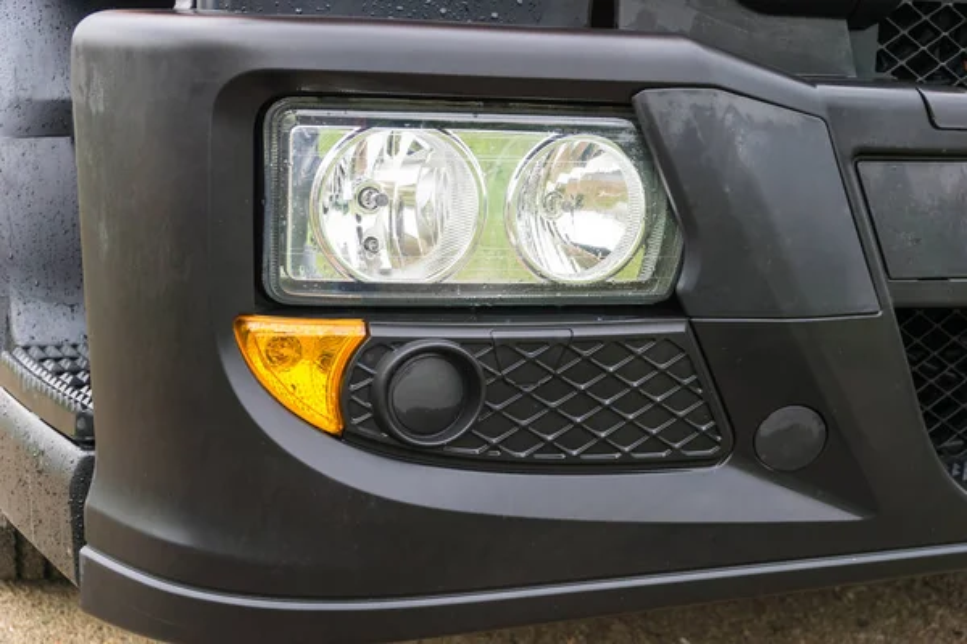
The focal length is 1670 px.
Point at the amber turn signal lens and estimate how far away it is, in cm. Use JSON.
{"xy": [302, 363], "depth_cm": 170.9}
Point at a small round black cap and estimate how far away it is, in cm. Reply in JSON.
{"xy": [427, 392], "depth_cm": 172.7}
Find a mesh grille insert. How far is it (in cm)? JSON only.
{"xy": [566, 404], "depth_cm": 176.8}
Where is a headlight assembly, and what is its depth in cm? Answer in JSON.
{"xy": [461, 206], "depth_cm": 172.7}
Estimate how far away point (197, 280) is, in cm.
166.9
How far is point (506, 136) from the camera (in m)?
1.724
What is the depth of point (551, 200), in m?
1.752
